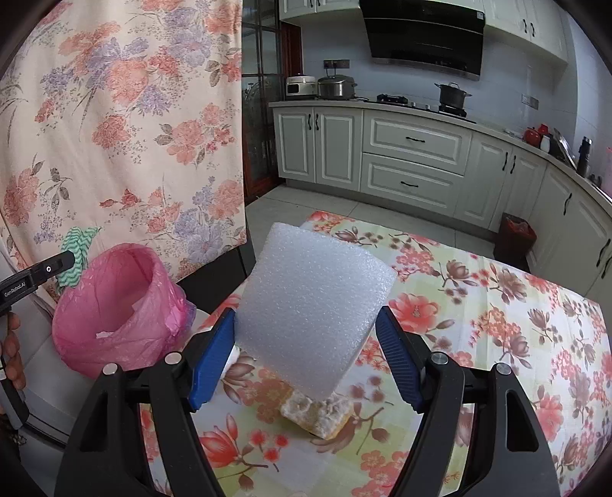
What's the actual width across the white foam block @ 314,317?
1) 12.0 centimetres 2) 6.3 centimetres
2) 6.3 centimetres
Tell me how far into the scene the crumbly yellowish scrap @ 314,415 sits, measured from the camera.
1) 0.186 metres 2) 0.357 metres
1) 0.186 metres
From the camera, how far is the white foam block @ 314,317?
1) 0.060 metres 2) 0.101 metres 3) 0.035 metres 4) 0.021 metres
2) 0.101 metres
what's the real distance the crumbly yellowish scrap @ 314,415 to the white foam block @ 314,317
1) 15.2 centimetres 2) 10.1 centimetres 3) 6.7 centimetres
1) 15.2 centimetres
